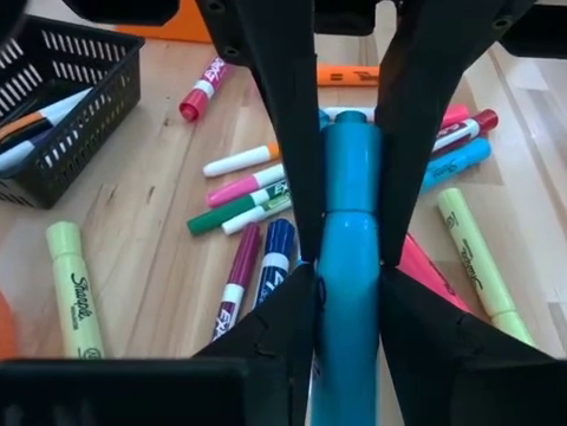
How far is the black basket at (63, 57) from the tool's pointing line, up or down, in the wrist camera image in inches? Answer: up by 2.9 inches
Estimate the straight-line distance from the gripper tips to the blue marker at (443, 167). In inches, please. Answer: 8.2 inches
lateral offset of the black basket at (63, 57) from the gripper fingers in inches? Answer: left by 8.7 inches
Please tell me the depth of the black basket at (63, 57) as seen from the camera. In inches, please. Answer: 12.6 inches
